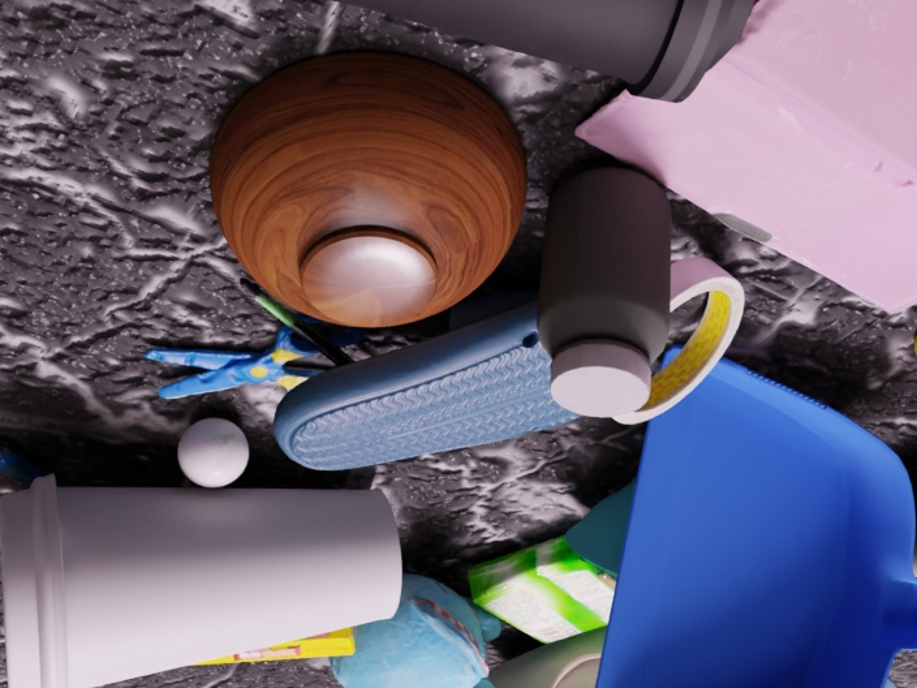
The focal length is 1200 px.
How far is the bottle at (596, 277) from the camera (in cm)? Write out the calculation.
Edge pixels: (604, 166), (604, 418)
Real span: about 11.4 cm
Span in the image = 418 - 166 = 252 px
Depth = focal length * real span / span in the image = 1200 * 11.4 / 252 = 54.3 cm
